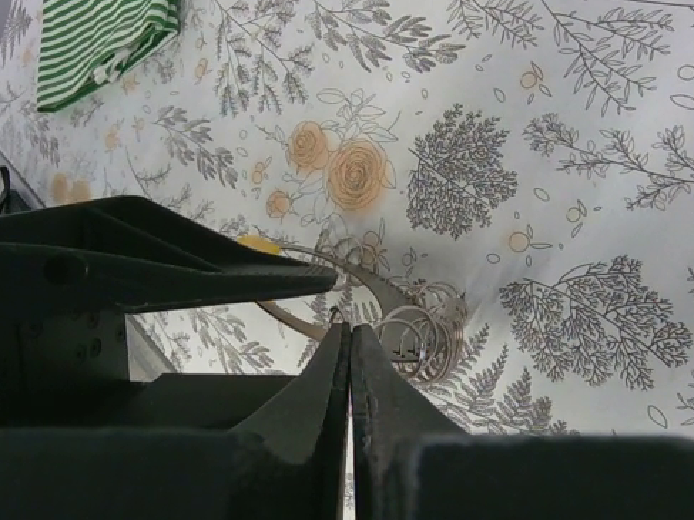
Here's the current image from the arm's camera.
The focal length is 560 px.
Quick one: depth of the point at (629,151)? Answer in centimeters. 22 cm, roughly.
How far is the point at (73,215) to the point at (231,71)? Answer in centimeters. It's about 23 cm.
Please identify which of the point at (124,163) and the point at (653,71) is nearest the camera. The point at (653,71).
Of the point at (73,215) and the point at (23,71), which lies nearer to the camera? The point at (73,215), I think.
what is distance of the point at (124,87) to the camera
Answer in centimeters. It's about 44 cm away.
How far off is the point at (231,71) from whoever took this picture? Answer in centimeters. Depth: 37 cm.
